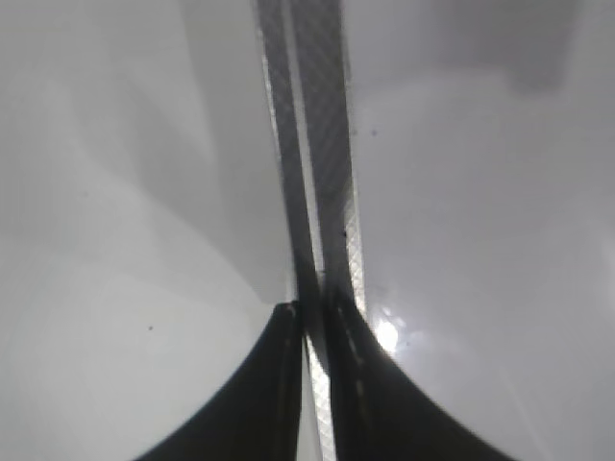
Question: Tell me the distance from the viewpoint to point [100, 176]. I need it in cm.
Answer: It's about 12.0 centimetres away.

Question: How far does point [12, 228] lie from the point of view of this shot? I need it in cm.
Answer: About 12.5 centimetres from the camera.

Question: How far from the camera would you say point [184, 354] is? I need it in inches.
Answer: Maybe 5.8 inches.

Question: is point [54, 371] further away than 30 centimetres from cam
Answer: No.

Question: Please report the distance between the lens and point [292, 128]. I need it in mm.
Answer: The camera is 118 millimetres from point [292, 128].

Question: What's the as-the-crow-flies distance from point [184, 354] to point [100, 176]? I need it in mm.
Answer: Somewhere around 61 millimetres.

